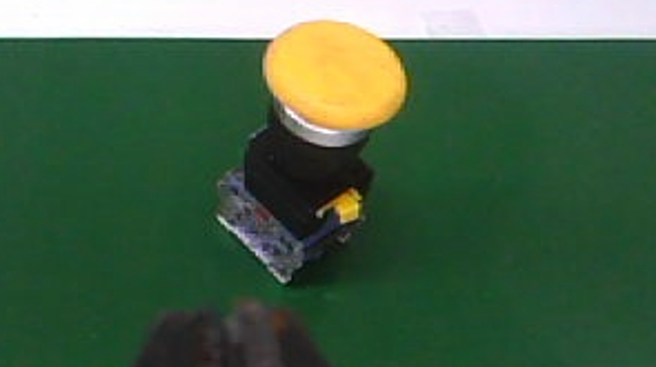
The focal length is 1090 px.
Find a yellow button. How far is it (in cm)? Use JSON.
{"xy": [332, 72], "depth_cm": 28.0}
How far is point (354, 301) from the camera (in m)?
0.323
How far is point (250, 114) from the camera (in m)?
0.369
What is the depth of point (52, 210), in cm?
33.0
